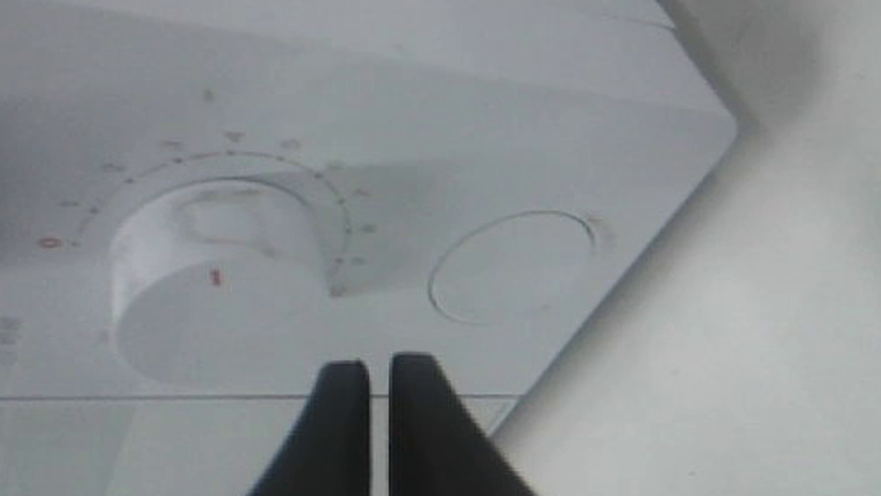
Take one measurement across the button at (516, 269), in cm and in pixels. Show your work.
Real size ≈ 3.6 cm
Edges: (433, 303), (592, 239)
Size in the image = √((592 - 433)² + (303 - 239)²) = 171 px
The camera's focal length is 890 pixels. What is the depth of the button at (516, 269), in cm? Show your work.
Distance = focal length × real size / size in the image = 890 × 3.6 / 171 = 18.7 cm
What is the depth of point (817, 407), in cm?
17.1
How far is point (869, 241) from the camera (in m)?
0.166
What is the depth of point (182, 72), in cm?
13.4
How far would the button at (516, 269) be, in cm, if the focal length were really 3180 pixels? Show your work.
Distance = focal length × real size / size in the image = 3180 × 3.6 / 171 = 66.9 cm
